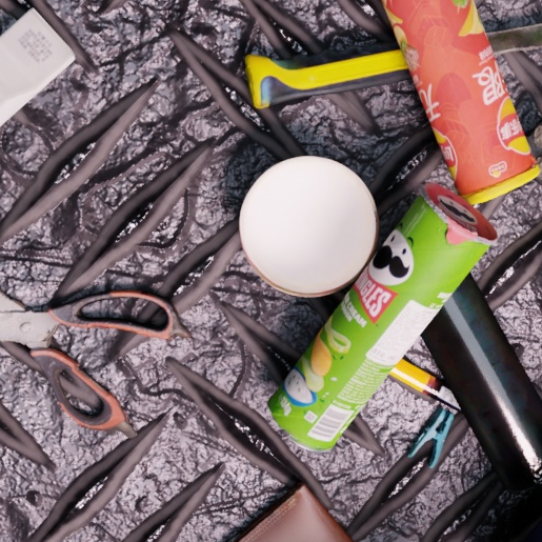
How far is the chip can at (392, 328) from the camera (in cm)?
78.1
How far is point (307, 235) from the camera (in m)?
0.77
